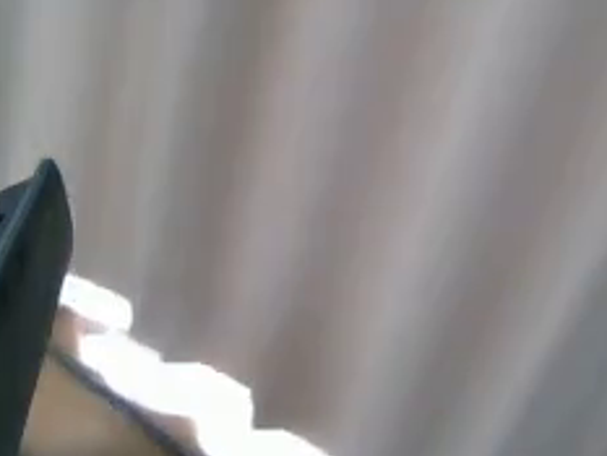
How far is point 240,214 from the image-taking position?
1077mm

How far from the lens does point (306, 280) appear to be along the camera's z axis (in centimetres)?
106.4

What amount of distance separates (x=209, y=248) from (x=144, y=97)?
21.4 cm

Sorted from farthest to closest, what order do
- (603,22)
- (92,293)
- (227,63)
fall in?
1. (92,293)
2. (227,63)
3. (603,22)

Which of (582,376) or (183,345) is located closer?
(582,376)

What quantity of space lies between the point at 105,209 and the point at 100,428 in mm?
301

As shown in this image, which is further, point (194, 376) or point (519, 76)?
point (194, 376)

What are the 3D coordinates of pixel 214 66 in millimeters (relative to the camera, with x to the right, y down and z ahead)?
(-104, -192, 1012)

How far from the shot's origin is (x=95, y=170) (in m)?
1.178

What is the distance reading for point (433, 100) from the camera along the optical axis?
86.8cm

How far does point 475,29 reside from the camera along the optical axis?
818 millimetres

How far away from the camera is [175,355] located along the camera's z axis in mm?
1223

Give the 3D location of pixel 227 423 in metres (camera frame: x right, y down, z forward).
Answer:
(-0.105, 0.273, 1.186)

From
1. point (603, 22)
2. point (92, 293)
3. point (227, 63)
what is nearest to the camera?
point (603, 22)

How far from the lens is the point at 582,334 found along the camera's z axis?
889mm

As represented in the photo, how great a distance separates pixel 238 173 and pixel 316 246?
13.3cm

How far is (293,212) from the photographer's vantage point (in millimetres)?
1038

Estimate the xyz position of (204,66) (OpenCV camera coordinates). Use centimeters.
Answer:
(-11.8, -19.4, 102.3)

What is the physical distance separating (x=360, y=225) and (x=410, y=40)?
0.742ft

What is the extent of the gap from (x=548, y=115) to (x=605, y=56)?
0.081 metres

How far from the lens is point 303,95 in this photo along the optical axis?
960mm

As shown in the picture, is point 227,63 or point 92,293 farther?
point 92,293

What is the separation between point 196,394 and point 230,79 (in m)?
0.466
